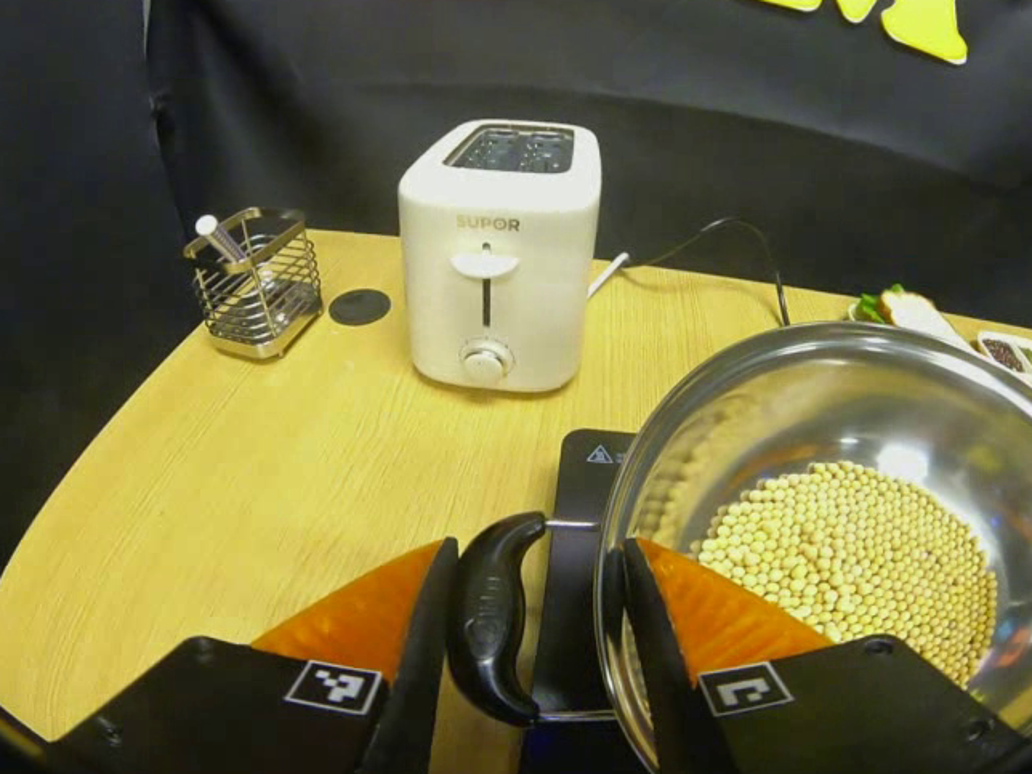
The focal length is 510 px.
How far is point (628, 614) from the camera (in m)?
0.112
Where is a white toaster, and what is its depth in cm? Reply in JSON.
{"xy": [499, 196], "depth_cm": 25.3}
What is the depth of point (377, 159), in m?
0.521
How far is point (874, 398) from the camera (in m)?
0.229
